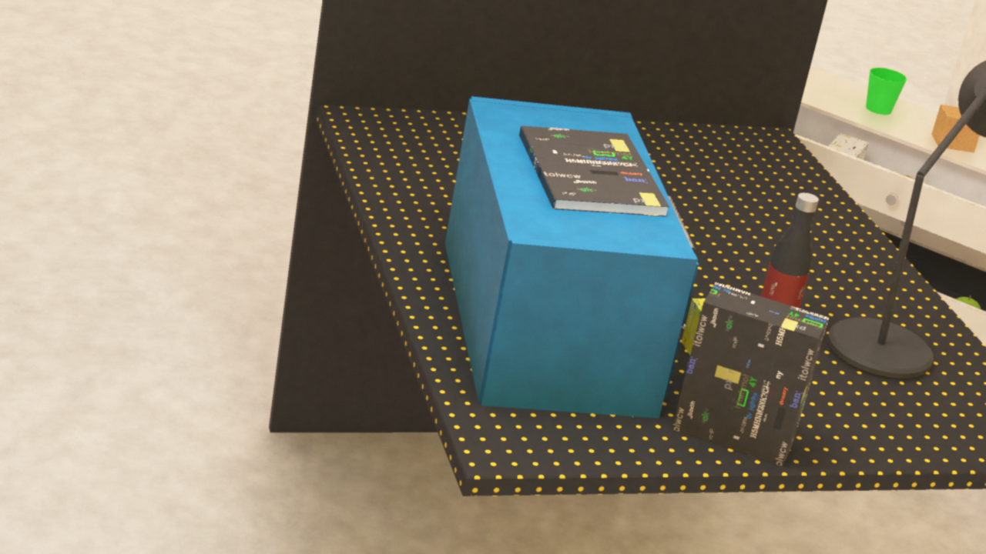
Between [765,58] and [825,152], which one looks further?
[825,152]

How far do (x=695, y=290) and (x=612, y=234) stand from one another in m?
0.480

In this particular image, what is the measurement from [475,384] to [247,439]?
1164 millimetres

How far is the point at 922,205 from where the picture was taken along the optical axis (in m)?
3.887

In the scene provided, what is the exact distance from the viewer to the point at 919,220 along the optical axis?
3901mm

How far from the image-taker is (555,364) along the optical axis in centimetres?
245.6

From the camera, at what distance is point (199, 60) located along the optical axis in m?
5.204

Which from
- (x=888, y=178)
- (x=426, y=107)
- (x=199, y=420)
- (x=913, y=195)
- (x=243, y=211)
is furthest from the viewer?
(x=243, y=211)

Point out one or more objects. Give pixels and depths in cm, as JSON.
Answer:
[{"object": "book", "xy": [592, 171], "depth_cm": 256.0}, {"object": "box", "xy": [749, 373], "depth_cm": 242.3}]

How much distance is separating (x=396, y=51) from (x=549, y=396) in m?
1.000

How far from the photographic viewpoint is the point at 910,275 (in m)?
3.054

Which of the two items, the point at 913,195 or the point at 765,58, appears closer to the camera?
the point at 913,195

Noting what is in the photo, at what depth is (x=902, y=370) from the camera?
8.926ft

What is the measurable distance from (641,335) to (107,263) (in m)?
1.957

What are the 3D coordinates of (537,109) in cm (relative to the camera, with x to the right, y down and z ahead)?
(6.7, -25.3, 276.9)

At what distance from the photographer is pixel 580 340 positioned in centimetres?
244.3

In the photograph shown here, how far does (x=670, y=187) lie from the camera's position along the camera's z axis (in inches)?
126.40

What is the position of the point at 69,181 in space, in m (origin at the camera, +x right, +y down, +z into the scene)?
(-1.020, -0.231, 4.416)
